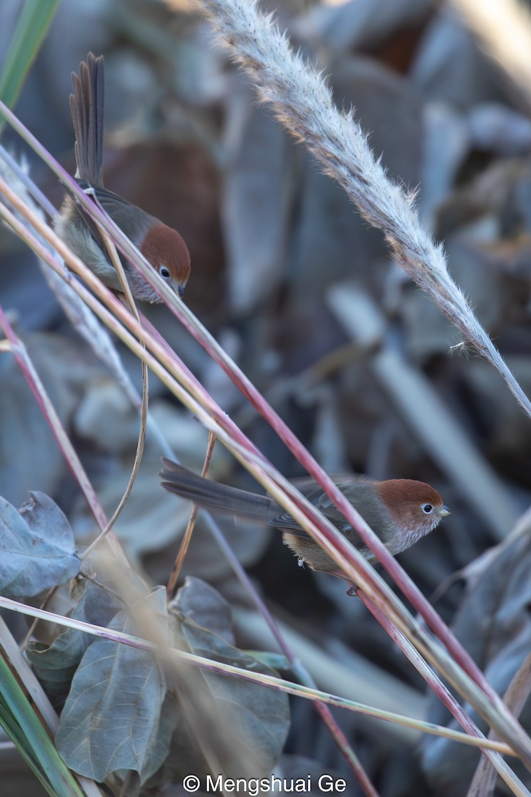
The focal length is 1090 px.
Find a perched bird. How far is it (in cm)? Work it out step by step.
Location: (370, 501)
Edges: (162, 486), (449, 513)
Apparent span = sqrt((449 - 162)**2 + (513 - 486)**2) = 288 px
Actual span ~ 11.6 cm
Distance = focal length * actual span / apparent span = 1090 * 11.6 / 288 = 43.9 cm
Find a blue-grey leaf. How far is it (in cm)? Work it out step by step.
Location: (115, 703)
Edges: (94, 778), (156, 590)
Apparent span = sqrt((156 - 94)**2 + (778 - 590)**2) = 198 px
Actual span ~ 8.2 cm
Distance = focal length * actual span / apparent span = 1090 * 8.2 / 198 = 45.1 cm
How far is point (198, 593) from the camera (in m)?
0.509
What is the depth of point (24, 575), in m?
0.438
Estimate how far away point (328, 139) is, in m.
0.398
